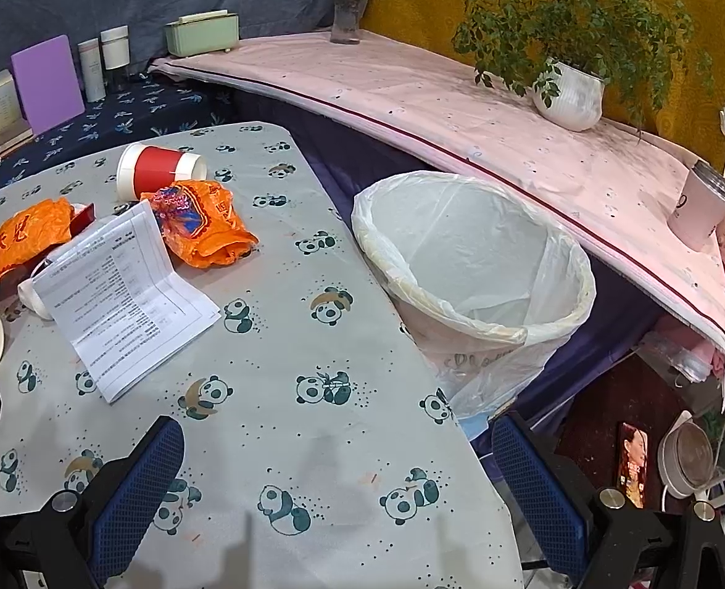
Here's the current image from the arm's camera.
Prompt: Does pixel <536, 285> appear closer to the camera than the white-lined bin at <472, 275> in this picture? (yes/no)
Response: Yes.

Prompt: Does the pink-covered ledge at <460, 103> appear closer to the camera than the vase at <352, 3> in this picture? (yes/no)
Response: Yes.

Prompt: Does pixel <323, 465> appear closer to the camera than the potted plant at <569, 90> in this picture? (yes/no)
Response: Yes.

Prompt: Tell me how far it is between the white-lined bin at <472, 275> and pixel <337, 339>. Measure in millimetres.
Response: Measured point to point, the white-lined bin at <472, 275> and pixel <337, 339> are 306 millimetres apart.

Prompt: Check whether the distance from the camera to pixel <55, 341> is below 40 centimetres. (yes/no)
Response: Yes.

